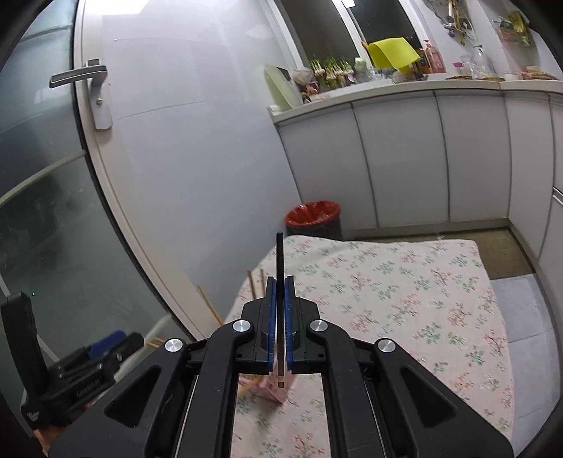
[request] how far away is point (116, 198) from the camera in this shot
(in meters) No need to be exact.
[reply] Around 0.30 m.
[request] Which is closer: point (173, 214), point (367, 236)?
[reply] Point (173, 214).
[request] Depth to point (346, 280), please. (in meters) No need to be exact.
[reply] Around 0.50 m.
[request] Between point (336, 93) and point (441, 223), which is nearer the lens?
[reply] Point (441, 223).
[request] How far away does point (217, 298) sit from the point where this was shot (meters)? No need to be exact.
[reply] Around 0.66 m.
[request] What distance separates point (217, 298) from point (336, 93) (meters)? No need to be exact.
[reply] Around 1.42 m.
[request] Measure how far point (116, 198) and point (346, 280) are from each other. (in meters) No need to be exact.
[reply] Around 0.52 m.
